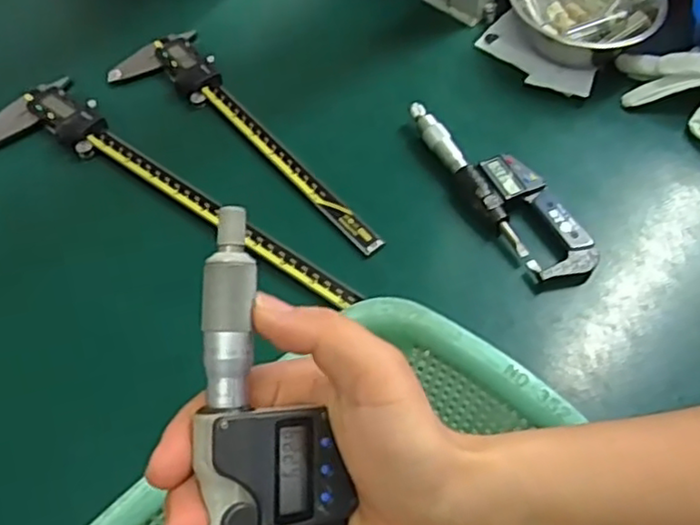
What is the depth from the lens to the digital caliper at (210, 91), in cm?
48.8
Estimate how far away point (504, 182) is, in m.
0.46
